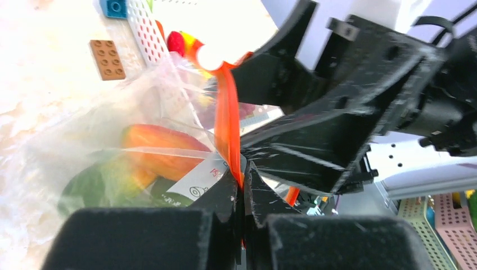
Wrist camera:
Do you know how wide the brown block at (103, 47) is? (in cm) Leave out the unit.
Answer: 3
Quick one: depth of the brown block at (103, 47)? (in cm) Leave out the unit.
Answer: 37
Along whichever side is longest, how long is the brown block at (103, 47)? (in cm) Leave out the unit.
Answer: 6
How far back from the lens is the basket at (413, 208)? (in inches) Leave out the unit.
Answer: 29
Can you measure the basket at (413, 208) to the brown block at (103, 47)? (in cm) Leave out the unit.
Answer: 90
